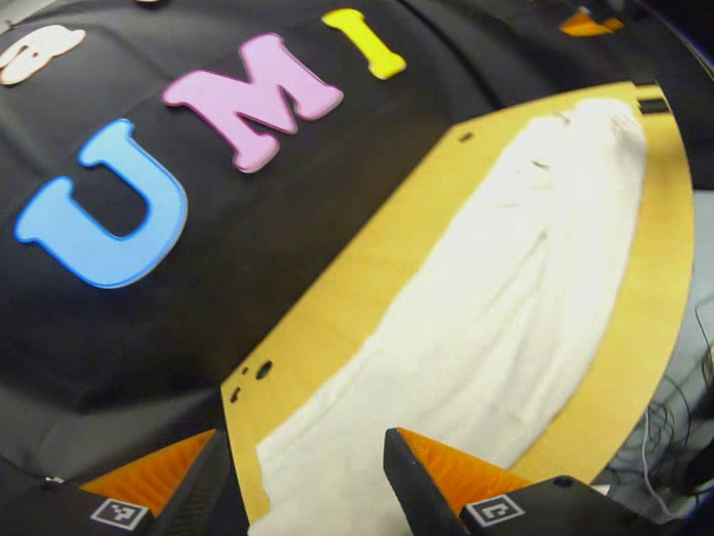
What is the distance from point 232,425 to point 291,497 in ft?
0.999

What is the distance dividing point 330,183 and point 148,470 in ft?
2.604

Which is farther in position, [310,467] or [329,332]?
[329,332]

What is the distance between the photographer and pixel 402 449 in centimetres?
11.8

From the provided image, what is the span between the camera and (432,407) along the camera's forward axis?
327 mm

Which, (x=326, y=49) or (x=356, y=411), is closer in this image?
(x=356, y=411)

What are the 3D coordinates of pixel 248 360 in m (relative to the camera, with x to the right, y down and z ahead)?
(-0.273, 0.271, 0.776)

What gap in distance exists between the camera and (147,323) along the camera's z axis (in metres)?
0.610

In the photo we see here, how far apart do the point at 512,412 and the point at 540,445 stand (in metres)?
0.049

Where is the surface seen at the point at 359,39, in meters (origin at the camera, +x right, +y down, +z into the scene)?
(0.049, -0.805, 0.790)

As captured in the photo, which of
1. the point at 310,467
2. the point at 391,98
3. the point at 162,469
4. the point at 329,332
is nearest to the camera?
the point at 162,469

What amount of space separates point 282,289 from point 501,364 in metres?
0.581

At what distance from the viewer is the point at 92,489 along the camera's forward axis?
0.055 m

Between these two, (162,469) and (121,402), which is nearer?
(162,469)

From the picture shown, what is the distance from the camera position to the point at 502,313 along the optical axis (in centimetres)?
37.1

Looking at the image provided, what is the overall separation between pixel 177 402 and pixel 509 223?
33.46 inches

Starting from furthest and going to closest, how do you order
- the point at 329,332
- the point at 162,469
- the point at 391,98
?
the point at 391,98
the point at 329,332
the point at 162,469

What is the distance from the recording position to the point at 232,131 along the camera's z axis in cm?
62.9

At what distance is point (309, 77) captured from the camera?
2.376ft

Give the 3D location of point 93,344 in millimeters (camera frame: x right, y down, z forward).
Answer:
(-575, 189, 536)

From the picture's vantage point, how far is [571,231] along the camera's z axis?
37.6cm

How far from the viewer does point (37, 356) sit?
447 millimetres

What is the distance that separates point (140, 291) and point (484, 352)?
668 millimetres
